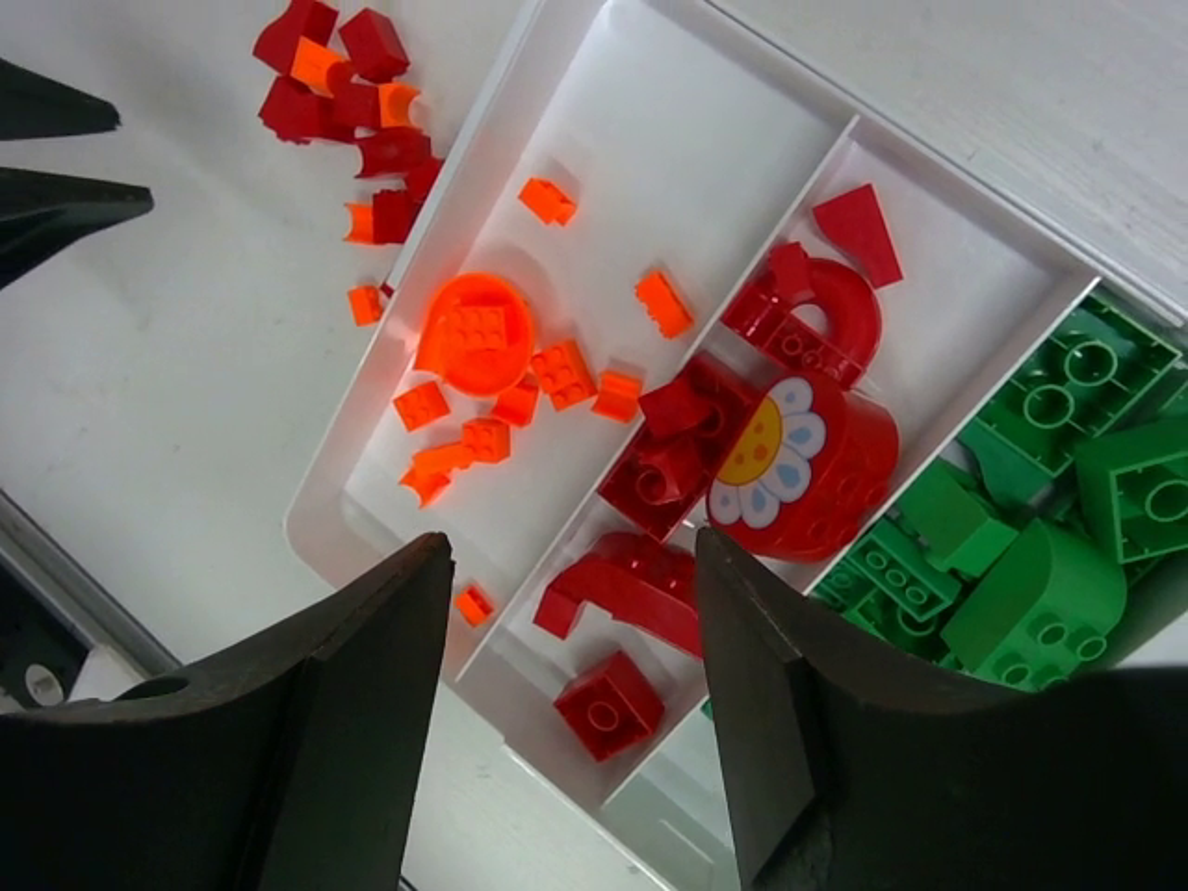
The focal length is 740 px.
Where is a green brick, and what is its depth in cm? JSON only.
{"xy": [1036, 620], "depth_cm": 20.5}
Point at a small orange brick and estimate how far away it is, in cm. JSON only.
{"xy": [418, 407], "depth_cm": 30.6}
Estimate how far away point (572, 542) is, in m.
0.307
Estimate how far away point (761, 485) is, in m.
0.234
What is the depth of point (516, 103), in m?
0.251
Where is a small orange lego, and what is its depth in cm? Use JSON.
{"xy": [658, 296], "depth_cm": 26.6}
